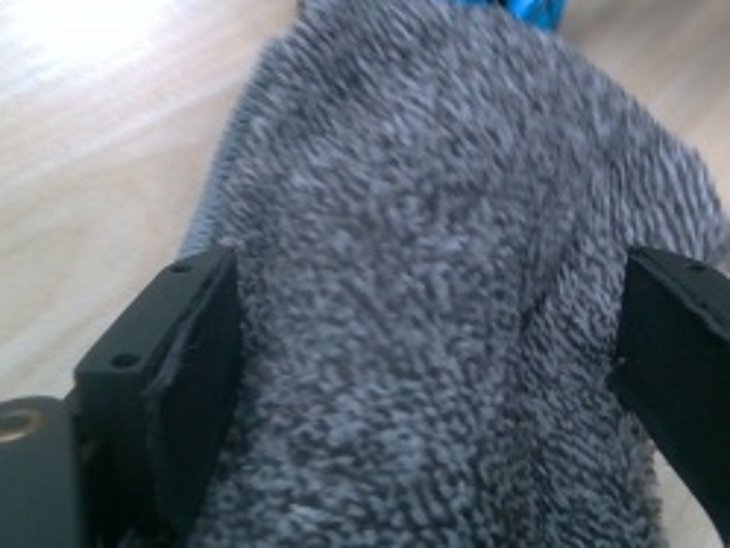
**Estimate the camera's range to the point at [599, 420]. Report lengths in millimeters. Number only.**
89

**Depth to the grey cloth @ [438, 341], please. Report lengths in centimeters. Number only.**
8.5

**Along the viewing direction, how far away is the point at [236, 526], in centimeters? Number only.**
7.5

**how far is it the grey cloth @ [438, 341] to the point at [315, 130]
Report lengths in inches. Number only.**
1.6

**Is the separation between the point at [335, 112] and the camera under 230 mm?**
yes

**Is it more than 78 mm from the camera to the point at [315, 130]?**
yes

